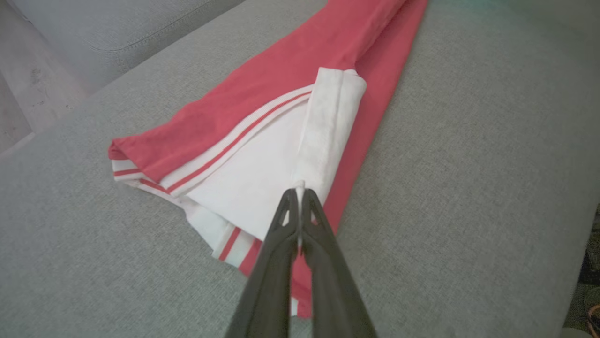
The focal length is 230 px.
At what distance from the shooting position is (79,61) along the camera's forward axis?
442 millimetres

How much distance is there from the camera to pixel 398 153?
177mm

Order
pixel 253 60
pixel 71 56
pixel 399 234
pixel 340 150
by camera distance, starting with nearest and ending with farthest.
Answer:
pixel 340 150 → pixel 399 234 → pixel 253 60 → pixel 71 56

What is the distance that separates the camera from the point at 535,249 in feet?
0.499

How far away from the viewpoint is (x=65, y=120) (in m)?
0.238

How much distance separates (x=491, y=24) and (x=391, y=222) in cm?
27.7

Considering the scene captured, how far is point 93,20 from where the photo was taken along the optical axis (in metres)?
0.391

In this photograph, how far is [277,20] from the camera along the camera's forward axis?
0.274m

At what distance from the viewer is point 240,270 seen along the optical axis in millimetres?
138

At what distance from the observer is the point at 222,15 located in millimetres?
314

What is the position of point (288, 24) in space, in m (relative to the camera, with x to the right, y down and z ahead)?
(-0.013, -0.182, 0.265)

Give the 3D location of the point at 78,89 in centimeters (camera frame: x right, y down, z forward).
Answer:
(-84.7, -34.3, 83.8)

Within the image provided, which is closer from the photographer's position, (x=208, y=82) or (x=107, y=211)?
(x=107, y=211)

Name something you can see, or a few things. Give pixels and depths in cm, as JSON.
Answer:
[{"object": "grey backrest", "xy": [117, 23], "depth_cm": 37.6}, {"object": "garment", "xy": [262, 108], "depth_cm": 17.4}]

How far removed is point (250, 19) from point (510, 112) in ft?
0.997

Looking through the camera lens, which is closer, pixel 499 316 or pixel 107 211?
pixel 499 316

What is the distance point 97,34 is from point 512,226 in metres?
0.626

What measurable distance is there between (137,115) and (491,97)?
0.332 metres
